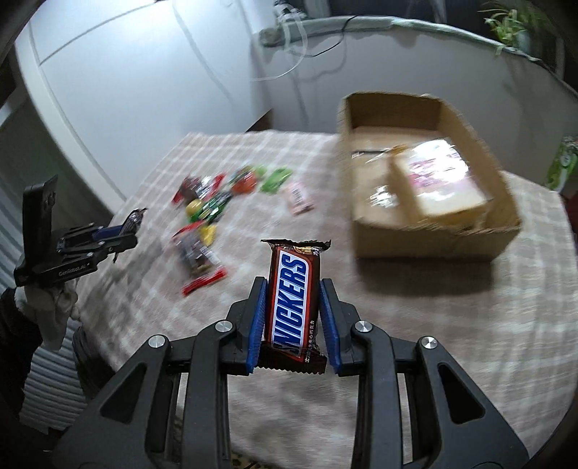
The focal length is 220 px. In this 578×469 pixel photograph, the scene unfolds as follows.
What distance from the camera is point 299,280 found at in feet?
0.338

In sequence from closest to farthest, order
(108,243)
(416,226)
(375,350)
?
(375,350), (416,226), (108,243)

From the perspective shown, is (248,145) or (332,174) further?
(248,145)

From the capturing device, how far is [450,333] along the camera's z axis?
129mm

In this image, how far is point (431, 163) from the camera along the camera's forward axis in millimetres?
186

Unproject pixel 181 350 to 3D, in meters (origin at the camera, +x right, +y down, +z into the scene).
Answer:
(-0.040, 0.045, 0.065)

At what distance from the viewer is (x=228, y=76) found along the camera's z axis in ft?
1.715

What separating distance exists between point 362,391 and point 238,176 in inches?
10.71

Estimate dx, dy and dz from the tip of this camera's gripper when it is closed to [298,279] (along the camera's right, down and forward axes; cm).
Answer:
(0.3, -1.2, -2.6)

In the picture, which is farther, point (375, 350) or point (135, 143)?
point (135, 143)

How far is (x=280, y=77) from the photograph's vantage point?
2.058ft

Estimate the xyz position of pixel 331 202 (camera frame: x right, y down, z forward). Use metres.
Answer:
(0.045, -0.028, 0.241)

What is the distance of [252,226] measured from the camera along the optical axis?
0.247m

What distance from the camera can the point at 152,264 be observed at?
9.59 inches

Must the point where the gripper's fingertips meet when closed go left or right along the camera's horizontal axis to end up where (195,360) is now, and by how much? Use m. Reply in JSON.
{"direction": "left", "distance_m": 0.031}

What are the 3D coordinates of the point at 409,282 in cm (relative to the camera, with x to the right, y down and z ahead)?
(10.2, 4.7, 16.9)

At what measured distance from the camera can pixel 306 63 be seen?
0.552 metres

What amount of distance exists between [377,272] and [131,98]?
0.524m

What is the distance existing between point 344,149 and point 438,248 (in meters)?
0.130

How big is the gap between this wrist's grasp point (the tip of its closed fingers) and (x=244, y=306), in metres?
0.042

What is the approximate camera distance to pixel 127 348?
17.6cm

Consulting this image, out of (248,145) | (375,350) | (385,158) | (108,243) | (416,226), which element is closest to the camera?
(375,350)

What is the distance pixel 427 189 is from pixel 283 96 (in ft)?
2.261

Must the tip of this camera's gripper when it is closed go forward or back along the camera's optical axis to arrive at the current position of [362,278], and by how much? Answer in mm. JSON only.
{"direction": "forward", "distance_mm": 53}

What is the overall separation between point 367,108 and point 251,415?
39.9 centimetres

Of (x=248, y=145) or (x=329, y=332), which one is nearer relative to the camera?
(x=329, y=332)

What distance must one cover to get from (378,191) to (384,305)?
4.96 inches
